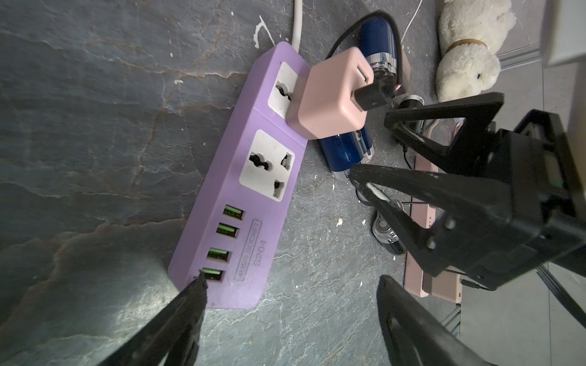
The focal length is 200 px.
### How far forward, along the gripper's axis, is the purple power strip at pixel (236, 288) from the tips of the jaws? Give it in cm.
1.3 cm

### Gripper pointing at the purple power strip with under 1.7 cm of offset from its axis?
nope

